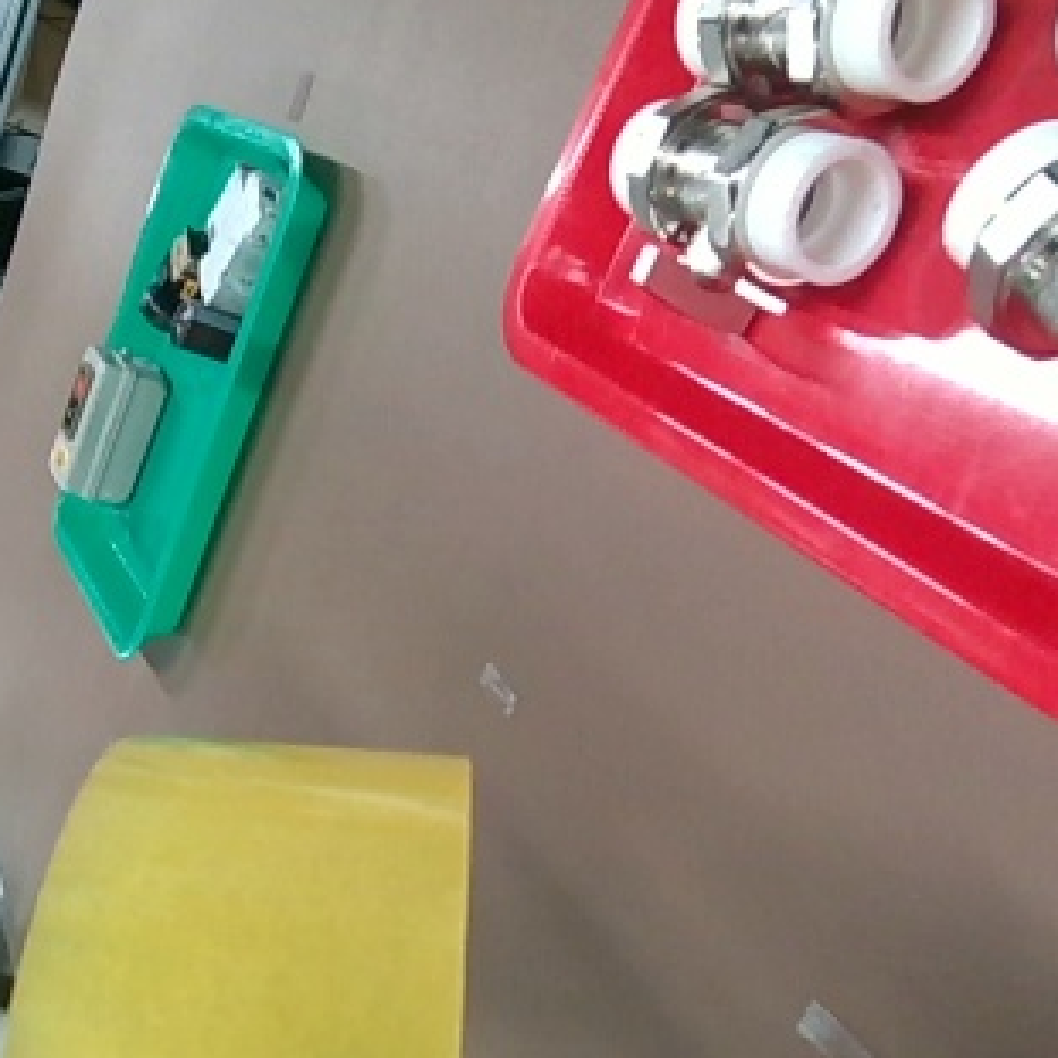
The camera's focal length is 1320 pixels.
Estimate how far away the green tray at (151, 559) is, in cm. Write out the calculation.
Physical size: about 33.3 cm
Edges: (100, 624), (266, 127)
Apparent size = sqrt((266 - 100)^2 + (624 - 127)^2) = 524 px
Distance from the camera = focal length * physical size / apparent size = 1320 * 33.3 / 524 = 83.9 cm
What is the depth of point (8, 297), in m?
1.47
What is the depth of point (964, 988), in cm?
33.6
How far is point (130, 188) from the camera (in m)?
1.11
